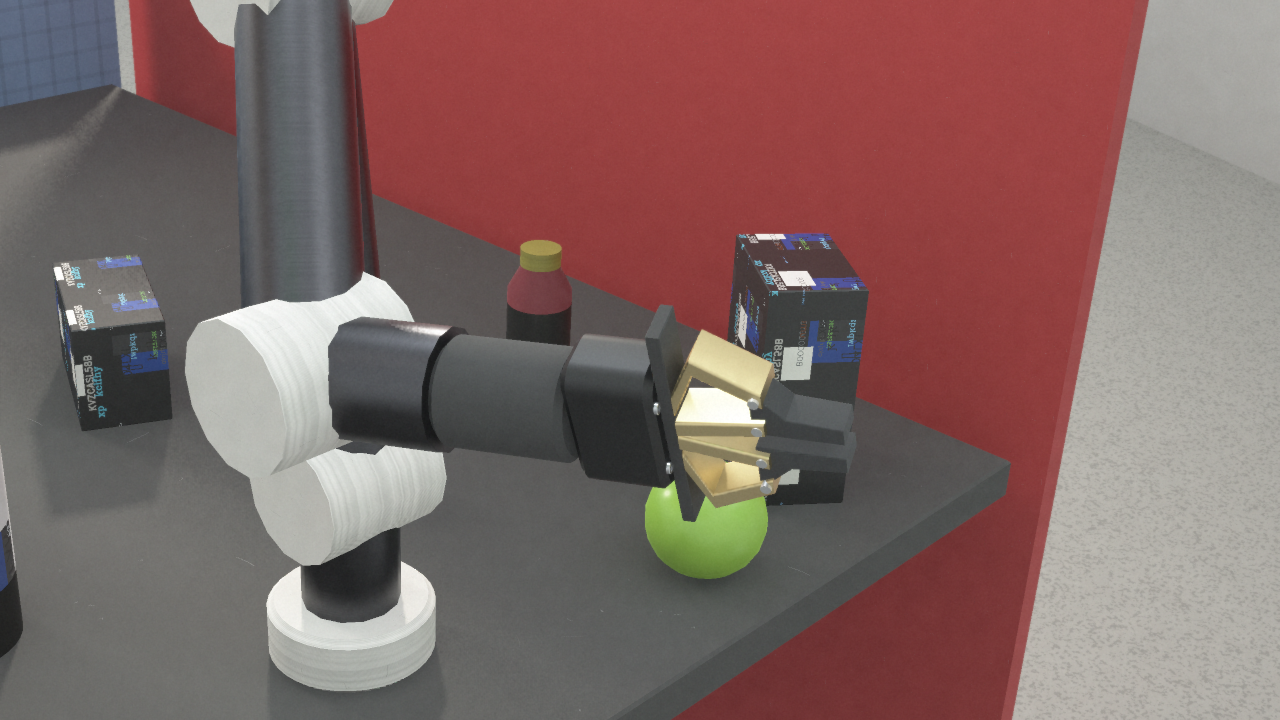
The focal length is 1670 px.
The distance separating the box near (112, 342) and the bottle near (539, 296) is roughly 29.7 cm.
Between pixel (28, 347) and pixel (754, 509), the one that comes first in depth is pixel (754, 509).
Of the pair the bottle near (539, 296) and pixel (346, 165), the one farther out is the bottle near (539, 296).
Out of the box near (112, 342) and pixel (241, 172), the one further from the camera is the box near (112, 342).
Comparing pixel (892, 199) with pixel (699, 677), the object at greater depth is pixel (892, 199).
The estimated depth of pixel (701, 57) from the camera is 132.0 cm.
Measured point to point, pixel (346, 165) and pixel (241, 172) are 4.7 cm apart.
